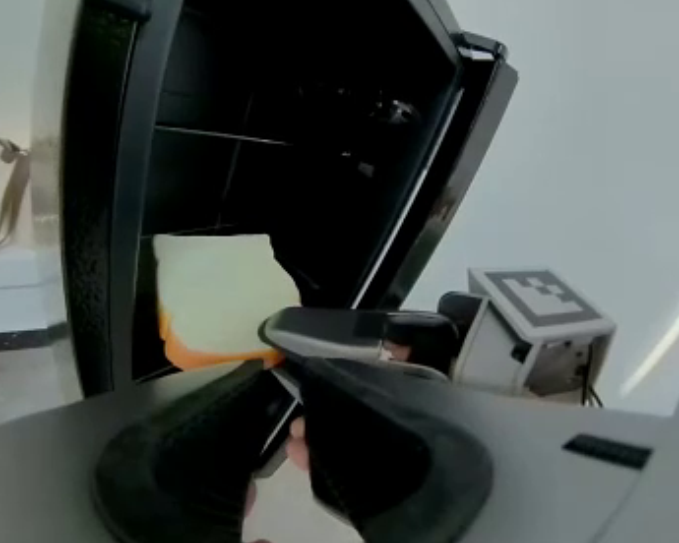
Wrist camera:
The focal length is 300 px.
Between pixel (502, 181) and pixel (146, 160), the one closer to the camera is pixel (146, 160).
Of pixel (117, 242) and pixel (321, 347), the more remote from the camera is pixel (321, 347).
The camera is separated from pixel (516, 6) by 25.2 in.
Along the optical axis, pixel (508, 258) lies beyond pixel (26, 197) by 18.8 in.
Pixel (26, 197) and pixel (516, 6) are 57.2 in apart.
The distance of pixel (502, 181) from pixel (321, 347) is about 36.6 in.
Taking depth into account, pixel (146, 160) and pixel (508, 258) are 40.5 in apart.
